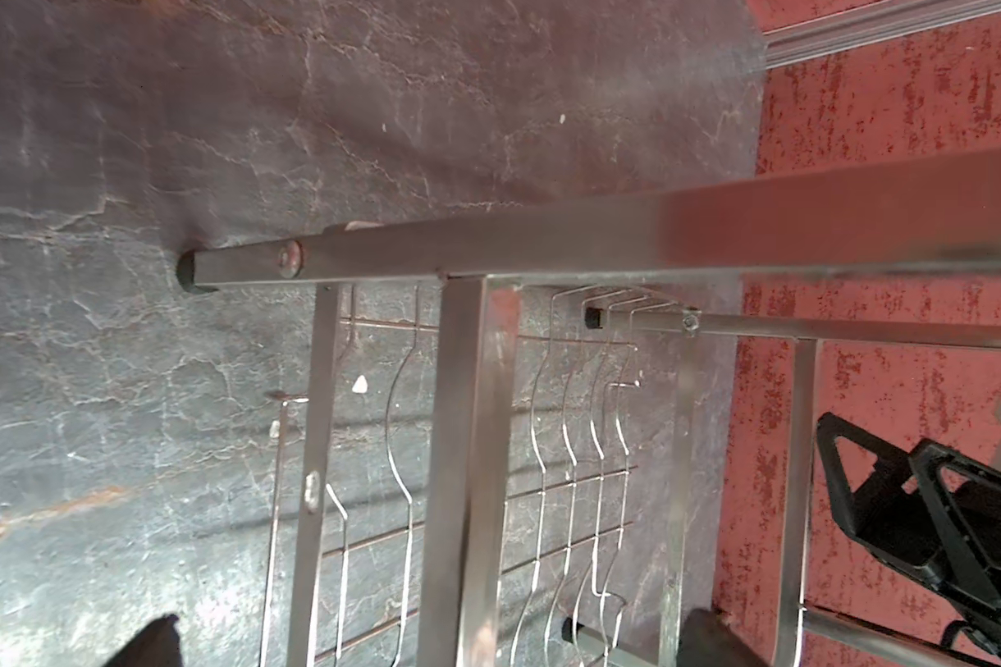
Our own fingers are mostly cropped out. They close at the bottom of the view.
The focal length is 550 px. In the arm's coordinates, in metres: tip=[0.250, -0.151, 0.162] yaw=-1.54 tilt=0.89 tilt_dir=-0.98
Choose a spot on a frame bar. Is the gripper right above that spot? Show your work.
Frame bar: at (477, 337)
Where the gripper would land: (128, 464)
Offset right in the picture ≈ 0.022 m
Offset up in the picture ≈ 0.048 m
Picture right, in the arm's axes = (cos(yaw), sin(yaw)) = (cos(-1.54), sin(-1.54)) = (0.031, -1.000)
Picture up, in the arm's axes = (-sin(yaw), cos(yaw)) = (1.000, 0.031)
Move = offset right · picture right + offset up · picture up = 0.022 · (0.031, -1.000) + 0.048 · (1.000, 0.031) = (0.049, -0.021) m
New position = tip + move = (0.250, -0.151) + (0.049, -0.021) = (0.299, -0.172) m
Distance to move = √(0.049² + (-0.021)²) = 0.053 m
Lined up (within 0.02 m)? 0.053 ≥ 0.02, so no
